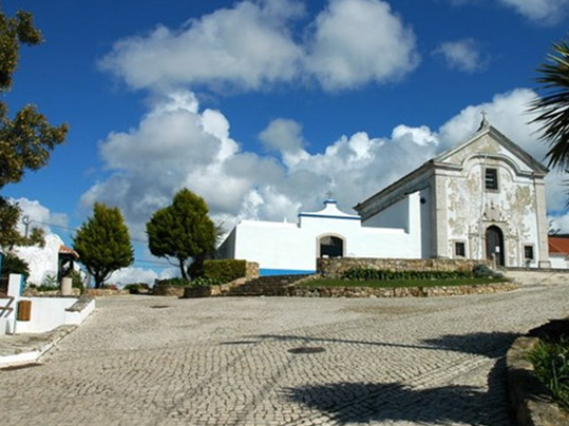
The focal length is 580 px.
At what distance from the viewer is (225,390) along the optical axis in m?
8.47

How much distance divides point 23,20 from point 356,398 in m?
9.35

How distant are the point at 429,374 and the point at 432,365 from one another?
0.74 meters

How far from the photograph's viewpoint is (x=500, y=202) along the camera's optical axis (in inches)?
1484

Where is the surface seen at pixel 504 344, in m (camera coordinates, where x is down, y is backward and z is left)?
(2.66, -11.62, -4.44)

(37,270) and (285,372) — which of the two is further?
(37,270)

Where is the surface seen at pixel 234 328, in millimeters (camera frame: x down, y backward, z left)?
(3121, -15871, 1332)

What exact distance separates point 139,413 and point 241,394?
1460mm

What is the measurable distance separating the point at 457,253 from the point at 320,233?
8903 mm

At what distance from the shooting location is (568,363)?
7.09 m

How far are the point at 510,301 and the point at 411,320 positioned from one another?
5.99 meters

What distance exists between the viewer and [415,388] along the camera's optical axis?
8258 mm

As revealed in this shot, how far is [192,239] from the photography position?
120ft

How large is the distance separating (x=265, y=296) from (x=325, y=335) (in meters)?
12.4

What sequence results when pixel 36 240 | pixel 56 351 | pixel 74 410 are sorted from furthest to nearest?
pixel 56 351 > pixel 36 240 > pixel 74 410

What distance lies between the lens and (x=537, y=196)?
38314 millimetres

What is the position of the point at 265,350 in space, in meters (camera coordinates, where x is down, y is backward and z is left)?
(2.78, -11.83, 0.38)

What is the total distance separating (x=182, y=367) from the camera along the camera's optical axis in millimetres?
10368

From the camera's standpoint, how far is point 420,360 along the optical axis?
10.3 metres

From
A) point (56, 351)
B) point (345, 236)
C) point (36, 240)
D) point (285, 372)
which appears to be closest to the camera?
point (285, 372)

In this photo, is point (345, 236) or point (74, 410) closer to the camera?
point (74, 410)

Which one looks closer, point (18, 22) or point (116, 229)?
point (18, 22)

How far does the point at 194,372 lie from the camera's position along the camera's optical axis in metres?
9.83
